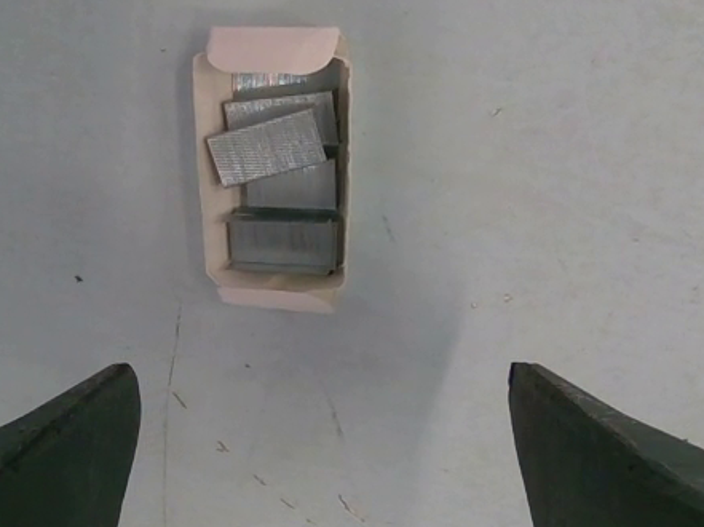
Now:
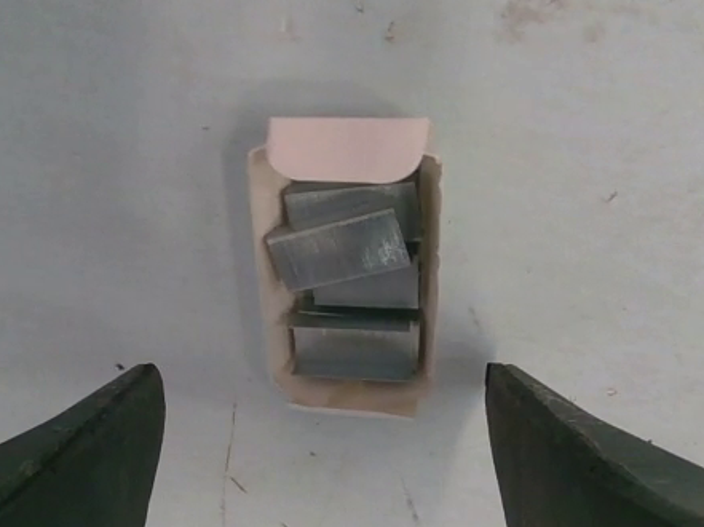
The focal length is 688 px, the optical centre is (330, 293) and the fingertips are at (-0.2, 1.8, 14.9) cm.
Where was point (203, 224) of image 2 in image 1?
[157, 138]
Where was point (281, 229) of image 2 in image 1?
[221, 132]
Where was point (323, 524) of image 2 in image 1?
[256, 441]
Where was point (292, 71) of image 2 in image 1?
out of view
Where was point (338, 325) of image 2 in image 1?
[268, 221]
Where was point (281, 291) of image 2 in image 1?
[220, 191]
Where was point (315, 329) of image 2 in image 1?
[248, 224]
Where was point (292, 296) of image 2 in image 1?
[230, 196]
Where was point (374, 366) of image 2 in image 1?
[299, 262]
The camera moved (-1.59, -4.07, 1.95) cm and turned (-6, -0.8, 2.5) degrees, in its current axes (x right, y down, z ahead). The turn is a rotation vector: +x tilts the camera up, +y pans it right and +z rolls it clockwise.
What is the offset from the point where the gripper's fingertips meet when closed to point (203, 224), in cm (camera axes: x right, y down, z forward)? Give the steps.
Match in image 1: (157, 138)
Lens distortion: small
Without the rotation = (157, 138) rotated by (6, 0.8, -2.5) degrees = (154, 69)
Parallax in y = 69 - 224 = -155 px
Pixels from centre = 69 - 293 = -224 px
Depth = (focal length * move down - pixels from centre * move ahead) / parallax = (688 * (-4.07) - (-224) * 1.95) / (-155) = (-2800.16 - (-436.8)) / (-155) = -2363.36 / (-155) = 15.2 cm
Right of the camera = (x - centre x) * depth / focal length = (203 - 330) * 15.2 / 688 = -2.8 cm
Down from the camera = (y - centre y) * depth / focal length = (224 - 293) * 15.2 / 688 = -1.5 cm
Offset = (right, down, depth) - fingertips = (-2.8, -1.5, 15.2) - (-0.2, 1.8, 14.9) = (-2.6, -3.3, 0.3) cm
Would the fingertips close on that exact spot? no
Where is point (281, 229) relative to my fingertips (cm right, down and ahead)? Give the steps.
Match in image 1: (221, 132)
Lens distortion: small
Without the rotation = (221, 132) rotated by (6, 0.8, -2.5) degrees = (219, 59)
Parallax in y = 59 - 229 = -170 px
Pixels from centre = 59 - 293 = -234 px
Depth = (focal length * move down - pixels from centre * move ahead) / parallax = (688 * (-4.07) - (-234) * 1.95) / (-170) = (-2800.16 - (-456.3)) / (-170) = -2343.86 / (-170) = 13.8 cm
Right of the camera = (x - centre x) * depth / focal length = (281 - 330) * 13.8 / 688 = -1.0 cm
Down from the camera = (y - centre y) * depth / focal length = (229 - 293) * 13.8 / 688 = -1.3 cm
Offset = (right, down, depth) - fingertips = (-1.0, -1.3, 13.8) - (-0.2, 1.8, 14.9) = (-0.8, -3.1, -1.1) cm
Would the fingertips close on that exact spot? no
